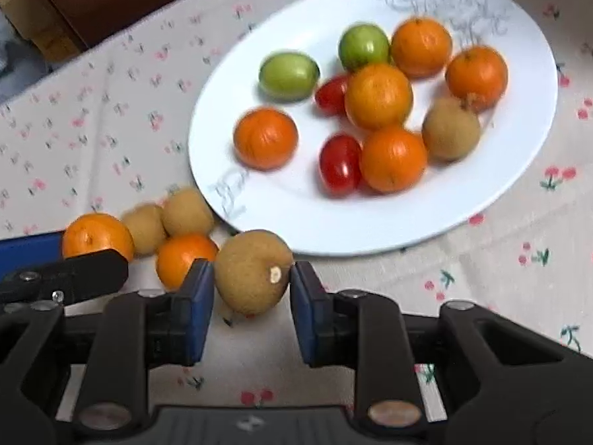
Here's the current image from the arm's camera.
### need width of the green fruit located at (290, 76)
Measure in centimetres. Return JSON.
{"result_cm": 3.4}

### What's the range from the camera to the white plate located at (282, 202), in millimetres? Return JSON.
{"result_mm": 233}

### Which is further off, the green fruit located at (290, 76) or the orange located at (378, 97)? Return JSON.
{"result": "green fruit"}

